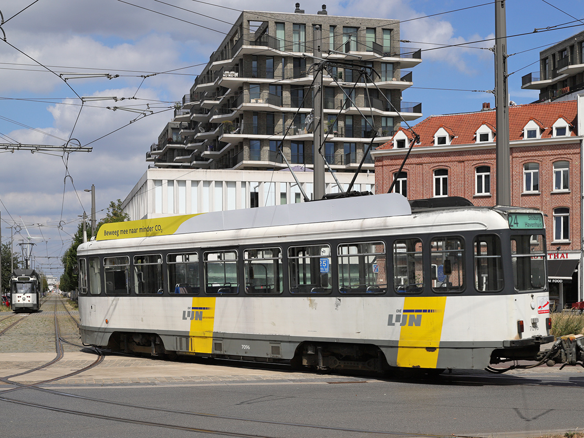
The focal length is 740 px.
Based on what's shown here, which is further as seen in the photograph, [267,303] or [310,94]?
[310,94]

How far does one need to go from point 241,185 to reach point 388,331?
4634cm

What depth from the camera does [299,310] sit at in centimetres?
1312

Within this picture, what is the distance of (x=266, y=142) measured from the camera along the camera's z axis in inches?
2548

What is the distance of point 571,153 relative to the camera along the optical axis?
131ft

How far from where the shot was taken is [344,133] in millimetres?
65875

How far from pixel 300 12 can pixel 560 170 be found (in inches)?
1309

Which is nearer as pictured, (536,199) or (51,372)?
(51,372)

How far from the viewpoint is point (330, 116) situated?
214 ft

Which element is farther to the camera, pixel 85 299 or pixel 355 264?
pixel 85 299

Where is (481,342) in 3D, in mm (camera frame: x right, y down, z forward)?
(2866, 1873, 11169)

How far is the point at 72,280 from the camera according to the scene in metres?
54.7

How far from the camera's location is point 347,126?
66.2 m

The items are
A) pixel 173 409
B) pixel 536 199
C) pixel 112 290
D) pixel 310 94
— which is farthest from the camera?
pixel 310 94

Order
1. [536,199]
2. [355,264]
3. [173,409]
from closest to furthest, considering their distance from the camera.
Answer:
1. [173,409]
2. [355,264]
3. [536,199]

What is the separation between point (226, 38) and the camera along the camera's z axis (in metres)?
71.1

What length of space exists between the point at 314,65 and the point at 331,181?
129 ft

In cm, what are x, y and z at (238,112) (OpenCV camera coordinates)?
(-470, -941, 6470)

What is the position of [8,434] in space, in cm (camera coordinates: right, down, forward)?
(-306, 232, 791)

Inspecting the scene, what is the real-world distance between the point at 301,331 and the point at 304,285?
813mm

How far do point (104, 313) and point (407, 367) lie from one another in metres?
8.02

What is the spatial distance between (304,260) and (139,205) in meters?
48.8

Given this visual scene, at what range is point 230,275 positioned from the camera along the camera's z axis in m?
14.4
